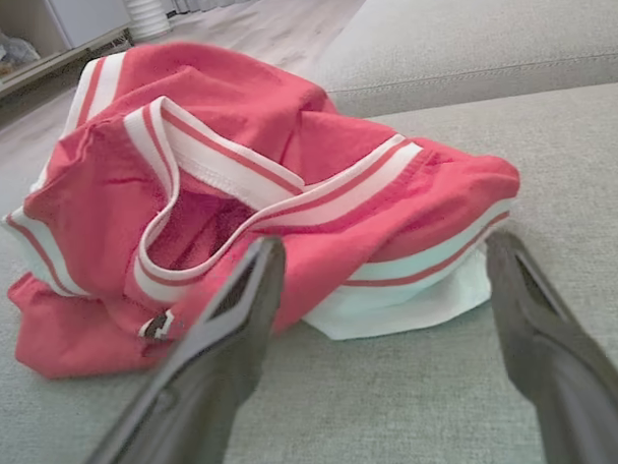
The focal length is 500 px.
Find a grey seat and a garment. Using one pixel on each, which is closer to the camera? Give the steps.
Grey seat: at (520, 8), depth ≈ 63.5 cm
Garment: at (208, 158), depth ≈ 19.5 cm
Comparison: 19.5 < 63.5
Closer to the camera: garment
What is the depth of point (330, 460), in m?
0.16
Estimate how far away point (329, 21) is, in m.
2.47
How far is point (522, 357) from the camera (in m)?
0.08
